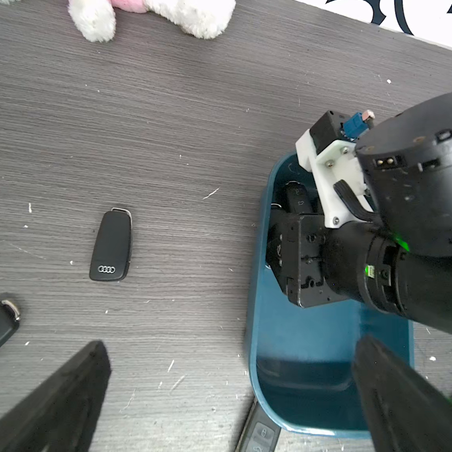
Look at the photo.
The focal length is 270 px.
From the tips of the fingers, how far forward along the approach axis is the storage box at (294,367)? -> The storage box at (294,367) is 120 mm ahead.
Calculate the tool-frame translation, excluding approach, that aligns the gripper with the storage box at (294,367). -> You'd move 73 mm to the right and 187 mm down.
